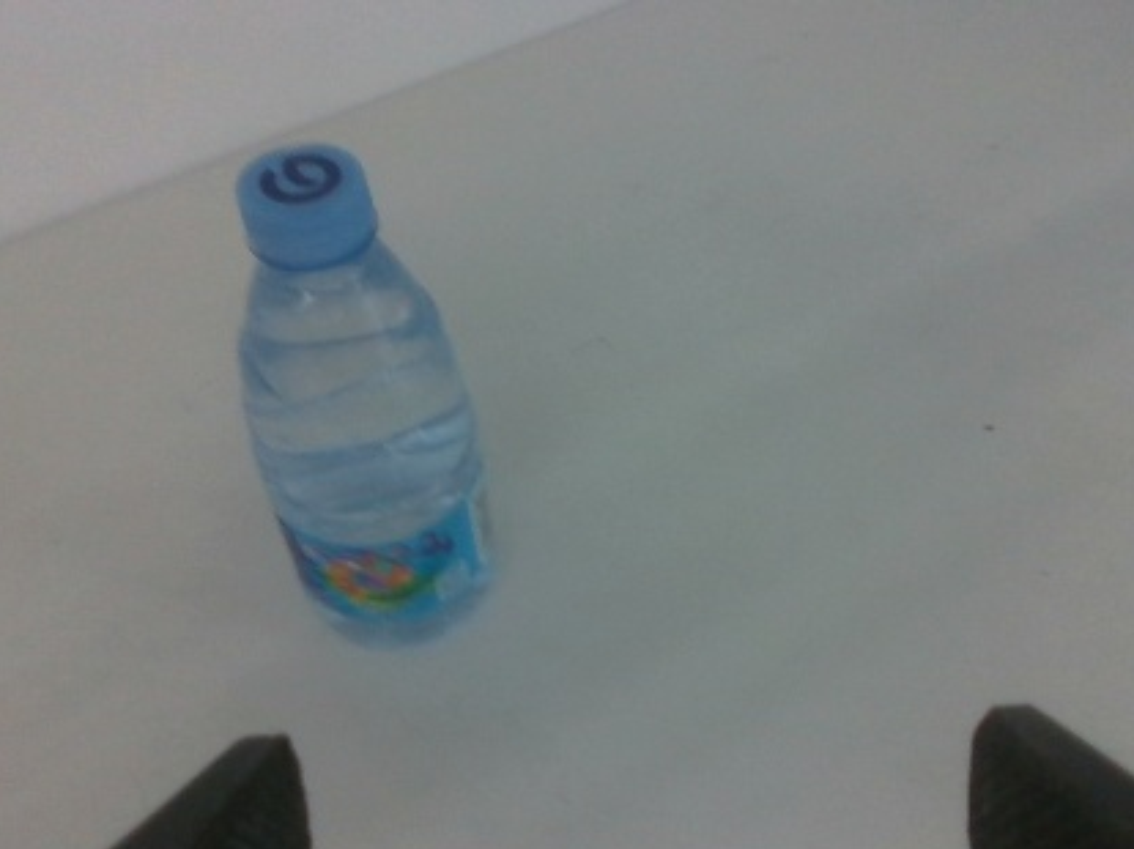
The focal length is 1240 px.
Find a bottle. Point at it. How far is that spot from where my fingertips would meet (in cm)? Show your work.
Where the fingertips would meet: at (652, 814), depth ≈ 11.9 cm
Bottle: at (362, 412), depth ≈ 33.7 cm
Forward = object depth - fingertip depth = 33.7 - 11.9 = 21.8 cm
Right of the fingertips ≈ -7.1 cm
Down from the fingertips ≈ -5.3 cm
Total distance = sqrt(forward^2 + right^2 + down^2) = sqrt(21.8^2 + (-7.1)^2 + (-5.3)^2) = 23.5 cm
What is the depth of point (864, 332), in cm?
50.2
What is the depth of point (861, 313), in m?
0.511
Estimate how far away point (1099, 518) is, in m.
0.432
